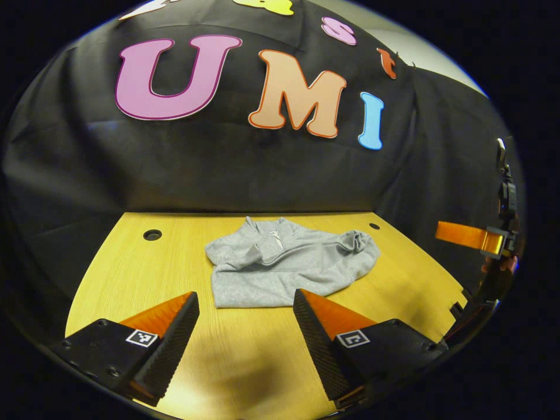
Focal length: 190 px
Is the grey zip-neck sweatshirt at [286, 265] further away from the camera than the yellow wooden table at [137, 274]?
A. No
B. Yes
B. Yes
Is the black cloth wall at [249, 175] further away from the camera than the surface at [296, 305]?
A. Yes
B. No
A. Yes
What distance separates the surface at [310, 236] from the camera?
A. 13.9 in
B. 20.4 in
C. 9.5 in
B. 20.4 in
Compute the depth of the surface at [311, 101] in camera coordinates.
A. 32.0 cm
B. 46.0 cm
B. 46.0 cm
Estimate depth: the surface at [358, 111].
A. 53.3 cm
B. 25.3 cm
A. 53.3 cm
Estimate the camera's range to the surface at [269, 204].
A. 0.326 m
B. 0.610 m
B. 0.610 m
